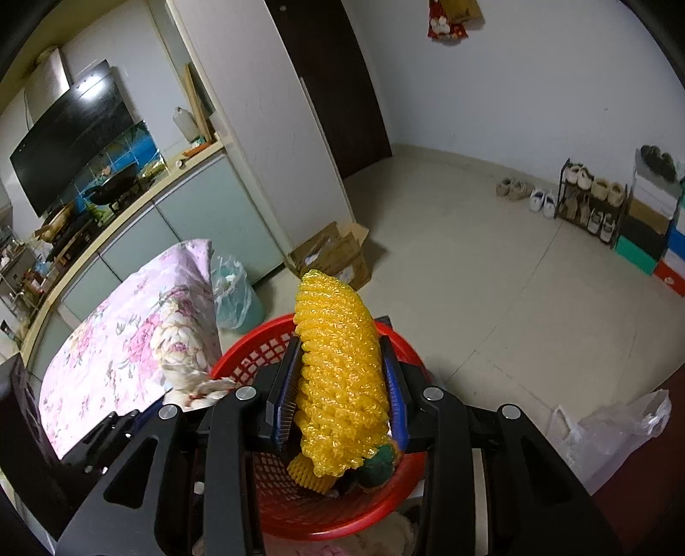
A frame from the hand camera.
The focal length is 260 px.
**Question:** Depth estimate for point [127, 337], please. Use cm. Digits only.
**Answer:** 30.1

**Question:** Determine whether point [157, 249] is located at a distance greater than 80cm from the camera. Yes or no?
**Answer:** Yes

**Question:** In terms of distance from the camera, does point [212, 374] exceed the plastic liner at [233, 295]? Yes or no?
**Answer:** No

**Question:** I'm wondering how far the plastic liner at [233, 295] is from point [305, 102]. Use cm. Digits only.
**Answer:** 80.8

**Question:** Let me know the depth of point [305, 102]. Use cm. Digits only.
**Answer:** 78.8

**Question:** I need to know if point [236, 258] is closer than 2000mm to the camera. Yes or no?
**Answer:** Yes

